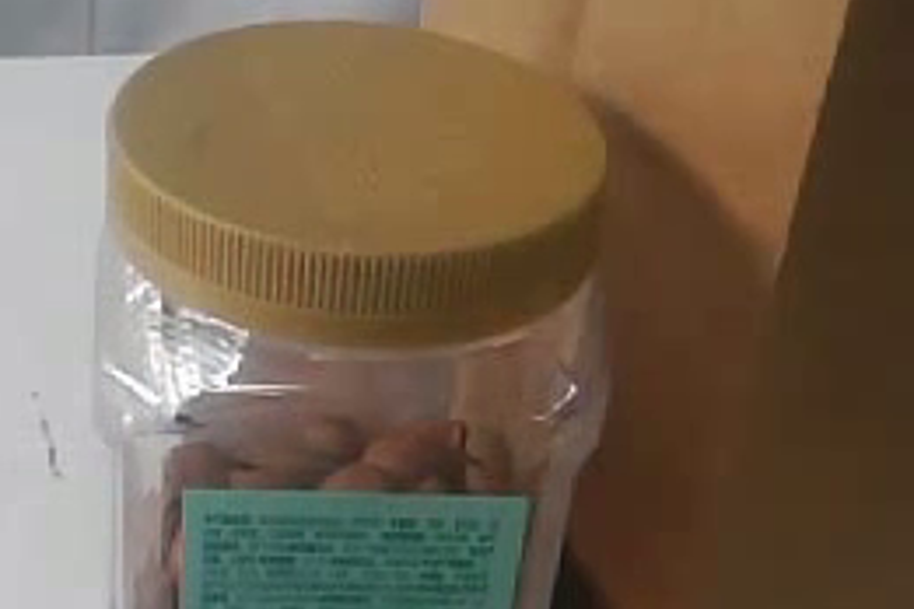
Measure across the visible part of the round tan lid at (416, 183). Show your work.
Actual size ≈ 8.0 cm
Edge pixels: (110, 183), (600, 183)
Apparent size = 600 − 110 = 490 px
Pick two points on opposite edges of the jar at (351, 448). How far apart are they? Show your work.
Actual size ≈ 8.3 cm
Edge pixels: (113, 448), (590, 448)
Apparent size = 590 − 113 = 477 px
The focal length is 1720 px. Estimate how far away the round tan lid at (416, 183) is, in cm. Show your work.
Depth = focal length × actual size ÷ apparent size = 1720 × 8.0 ÷ 490 = 28.1 cm
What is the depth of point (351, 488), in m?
0.288
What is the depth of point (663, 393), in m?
0.341
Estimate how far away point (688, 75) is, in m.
0.315
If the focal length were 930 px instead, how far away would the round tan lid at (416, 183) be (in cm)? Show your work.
Depth = focal length × actual size ÷ apparent size = 930 × 8.0 ÷ 490 = 15.2 cm
